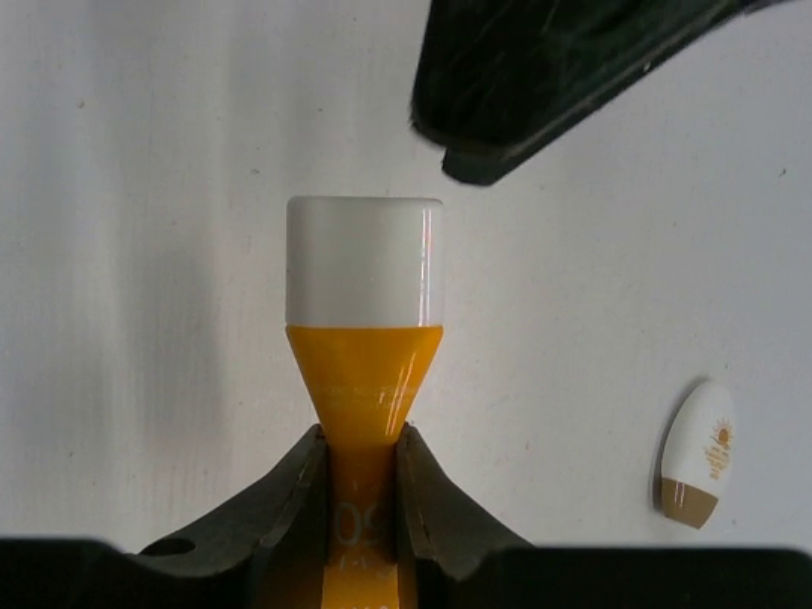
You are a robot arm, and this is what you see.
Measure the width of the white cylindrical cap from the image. About 3.2 cm.
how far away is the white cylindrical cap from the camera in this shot It's about 12.0 cm away.
